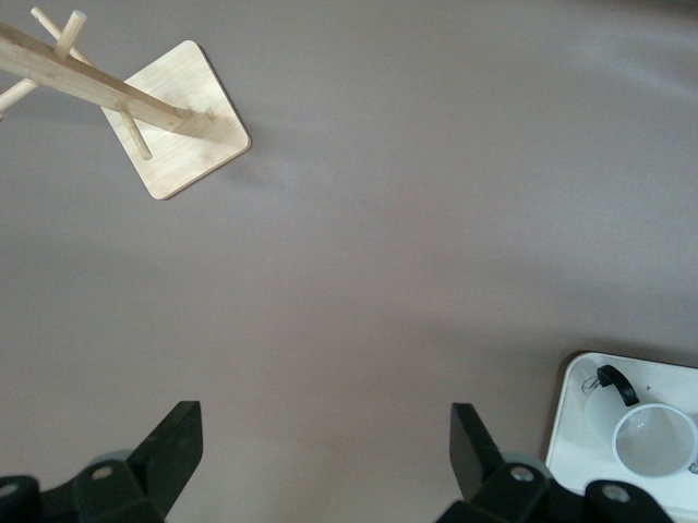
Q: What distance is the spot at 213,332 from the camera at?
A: 611 millimeters.
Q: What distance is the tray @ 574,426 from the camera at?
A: 574 millimeters.
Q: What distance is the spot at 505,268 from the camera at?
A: 563 millimeters.
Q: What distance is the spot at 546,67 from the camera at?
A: 529 millimeters.
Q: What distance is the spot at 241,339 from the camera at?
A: 608 millimeters.
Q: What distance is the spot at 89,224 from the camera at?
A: 609 millimeters.
